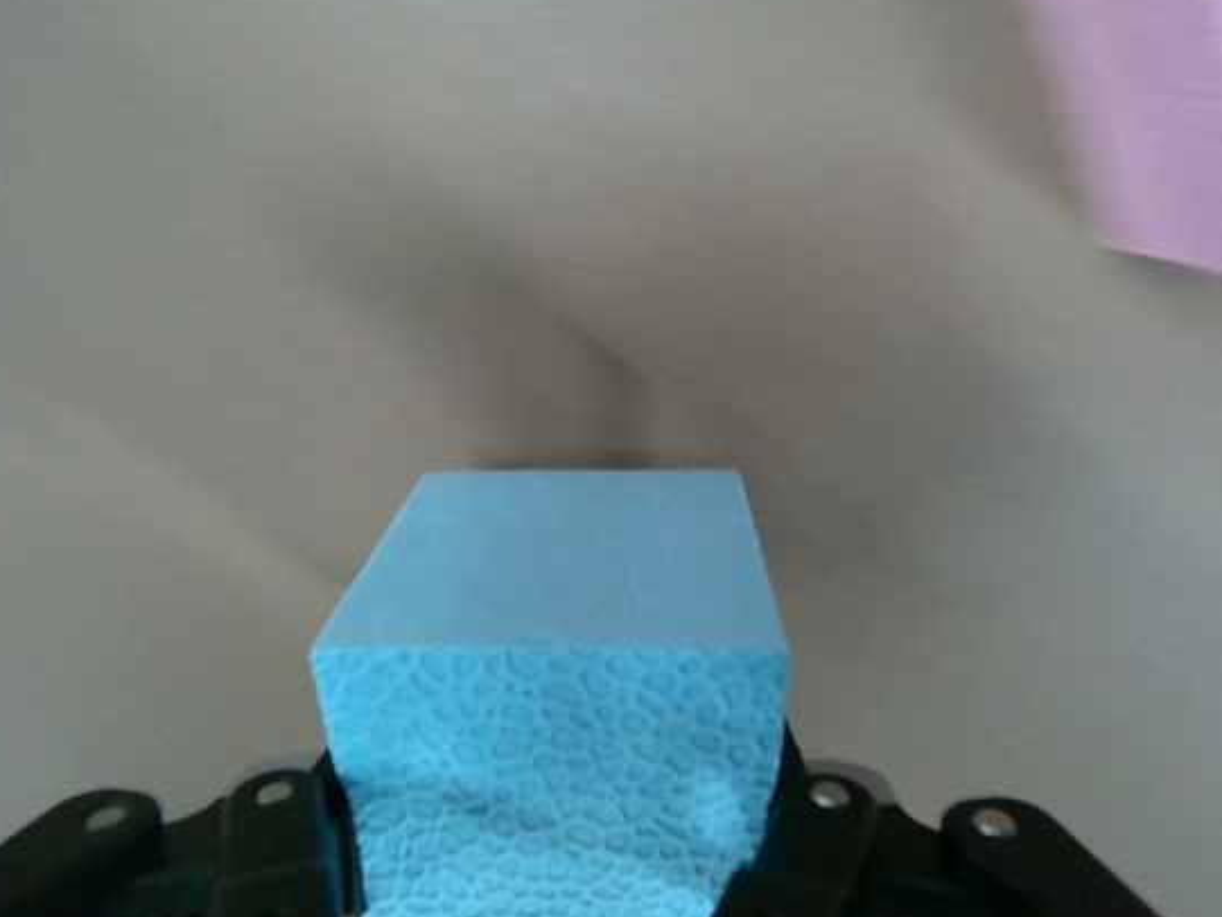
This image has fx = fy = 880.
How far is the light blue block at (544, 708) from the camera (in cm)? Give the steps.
Real span ≈ 5.9 cm
Edge pixels: (321, 708), (782, 708)
Span in the image = 782 - 321 = 461 px
Distance = focal length * real span / span in the image = 880 * 5.9 / 461 = 11.3 cm
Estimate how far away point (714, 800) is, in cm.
11.6
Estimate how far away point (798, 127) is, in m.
0.176
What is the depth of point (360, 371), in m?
0.192
